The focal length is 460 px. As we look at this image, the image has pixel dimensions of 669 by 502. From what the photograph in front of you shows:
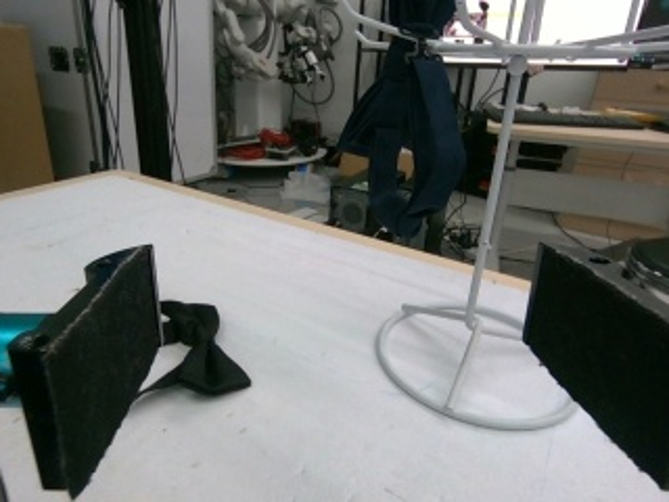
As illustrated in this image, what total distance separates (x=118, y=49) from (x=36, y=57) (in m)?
0.76

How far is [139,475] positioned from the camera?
222 mm

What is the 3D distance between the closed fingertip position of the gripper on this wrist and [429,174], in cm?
13.3

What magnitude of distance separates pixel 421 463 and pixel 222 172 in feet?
9.53

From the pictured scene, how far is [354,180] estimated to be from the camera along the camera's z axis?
5.956 feet

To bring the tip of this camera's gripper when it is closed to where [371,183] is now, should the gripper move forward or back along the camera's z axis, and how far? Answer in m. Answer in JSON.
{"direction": "forward", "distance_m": 0.157}

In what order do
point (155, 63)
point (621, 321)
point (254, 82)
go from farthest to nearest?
point (254, 82) > point (155, 63) > point (621, 321)

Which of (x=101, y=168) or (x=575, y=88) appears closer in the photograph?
(x=101, y=168)

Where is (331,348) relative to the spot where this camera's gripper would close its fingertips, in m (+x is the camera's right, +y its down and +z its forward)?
(-0.002, 0.063, 0.222)

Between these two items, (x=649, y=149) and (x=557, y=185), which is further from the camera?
(x=557, y=185)

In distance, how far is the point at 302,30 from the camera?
301.1 cm

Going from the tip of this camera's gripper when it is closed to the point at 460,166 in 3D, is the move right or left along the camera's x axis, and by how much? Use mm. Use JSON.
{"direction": "right", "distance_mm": 63}

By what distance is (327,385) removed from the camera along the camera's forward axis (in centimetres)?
29.7

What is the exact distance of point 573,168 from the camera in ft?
7.67

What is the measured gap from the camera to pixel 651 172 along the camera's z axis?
2.21 metres

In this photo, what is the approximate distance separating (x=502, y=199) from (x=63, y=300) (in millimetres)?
1695

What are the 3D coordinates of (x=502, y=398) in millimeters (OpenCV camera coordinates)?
(107, 95, 301)

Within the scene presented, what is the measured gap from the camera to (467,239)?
2158 millimetres

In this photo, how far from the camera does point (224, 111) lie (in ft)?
9.94

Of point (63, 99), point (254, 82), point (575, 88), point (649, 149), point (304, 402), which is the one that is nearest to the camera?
point (304, 402)

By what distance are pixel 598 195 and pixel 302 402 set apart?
181.0 cm

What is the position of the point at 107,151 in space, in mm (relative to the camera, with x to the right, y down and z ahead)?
(-680, -298, 1301)

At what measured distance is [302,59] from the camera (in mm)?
2954

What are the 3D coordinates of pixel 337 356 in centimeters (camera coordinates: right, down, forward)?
(0.2, 7.6, 32.7)

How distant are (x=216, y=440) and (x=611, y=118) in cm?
158.7

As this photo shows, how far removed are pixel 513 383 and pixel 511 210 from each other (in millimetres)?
2562

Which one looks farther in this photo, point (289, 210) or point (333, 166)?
point (333, 166)
